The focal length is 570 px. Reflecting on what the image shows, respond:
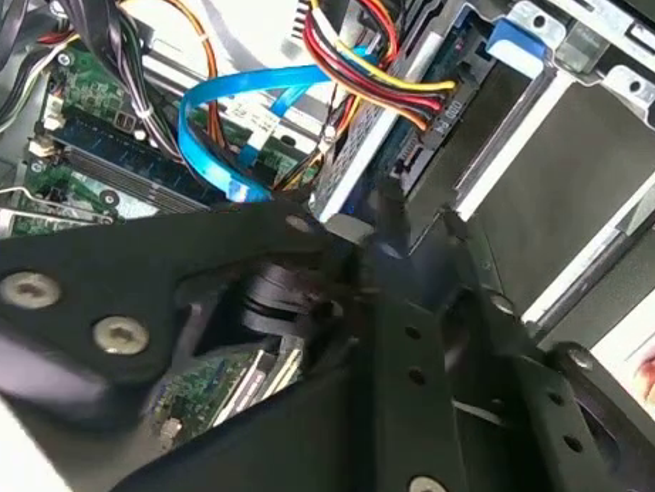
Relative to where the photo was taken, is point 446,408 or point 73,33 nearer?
point 446,408

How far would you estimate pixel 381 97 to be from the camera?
17.1 cm

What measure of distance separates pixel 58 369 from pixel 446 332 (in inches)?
3.23

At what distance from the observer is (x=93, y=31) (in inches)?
8.43

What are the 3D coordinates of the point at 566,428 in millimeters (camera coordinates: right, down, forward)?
(36, 28, 82)

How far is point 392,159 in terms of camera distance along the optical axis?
190 mm

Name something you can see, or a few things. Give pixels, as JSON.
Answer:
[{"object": "light-blue flat cable", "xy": [210, 90]}]

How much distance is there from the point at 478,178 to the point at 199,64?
19.5cm

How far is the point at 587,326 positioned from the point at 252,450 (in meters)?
0.156

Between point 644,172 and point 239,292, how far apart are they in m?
0.161

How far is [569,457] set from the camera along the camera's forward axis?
76 mm

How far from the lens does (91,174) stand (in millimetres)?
339

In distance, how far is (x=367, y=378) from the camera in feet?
0.260

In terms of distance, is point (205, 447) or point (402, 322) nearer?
point (205, 447)

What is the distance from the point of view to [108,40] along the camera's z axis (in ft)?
0.769

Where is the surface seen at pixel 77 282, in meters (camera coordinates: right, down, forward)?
(-0.032, 0.005, 0.075)

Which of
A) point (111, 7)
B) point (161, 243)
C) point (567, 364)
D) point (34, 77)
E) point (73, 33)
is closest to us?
point (161, 243)

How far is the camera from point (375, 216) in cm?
13.2
